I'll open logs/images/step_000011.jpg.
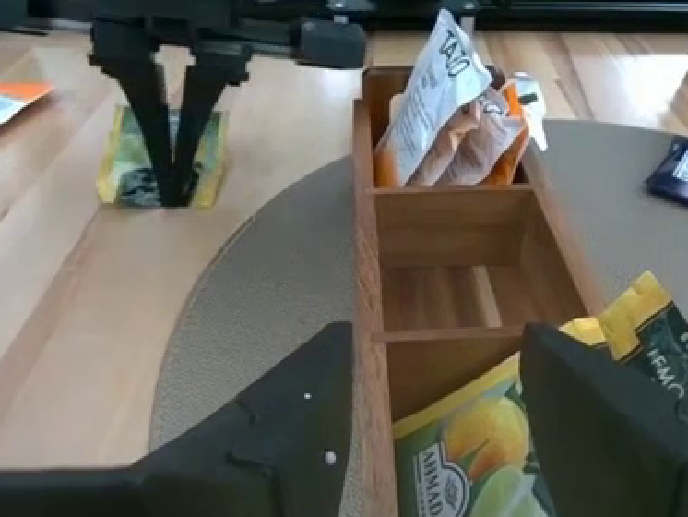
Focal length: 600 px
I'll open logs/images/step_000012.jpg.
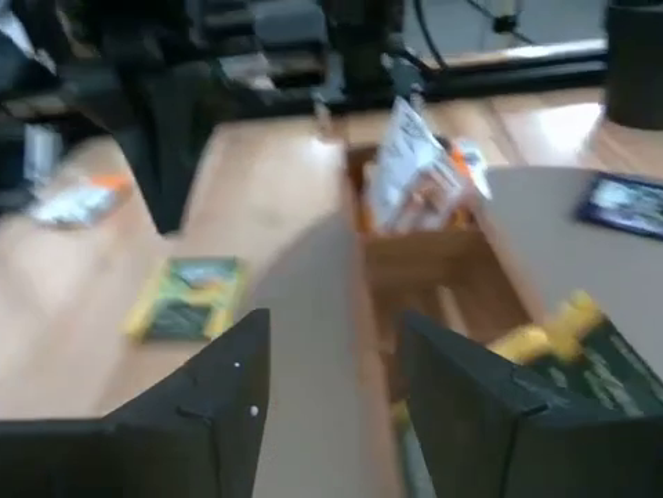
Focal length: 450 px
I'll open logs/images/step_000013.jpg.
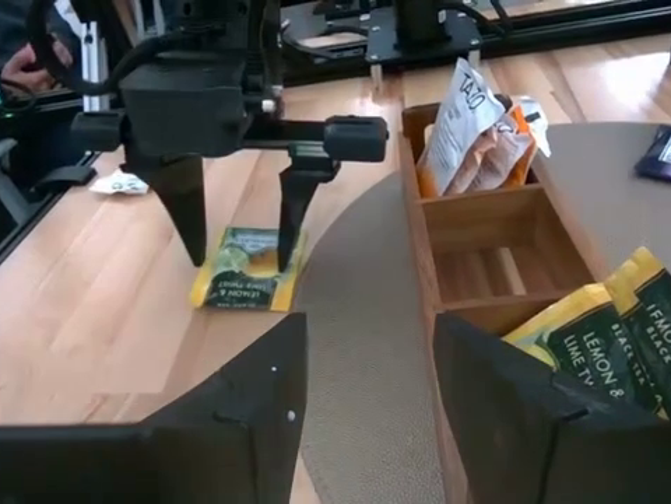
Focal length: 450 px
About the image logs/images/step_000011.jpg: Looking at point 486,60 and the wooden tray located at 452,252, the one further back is point 486,60.
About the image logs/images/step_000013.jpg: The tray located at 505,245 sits 0.266 m from the camera.
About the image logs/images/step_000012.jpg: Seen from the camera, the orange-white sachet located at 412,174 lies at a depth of 0.240 m.
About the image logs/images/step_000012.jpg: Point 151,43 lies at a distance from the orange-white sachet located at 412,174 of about 0.145 m.
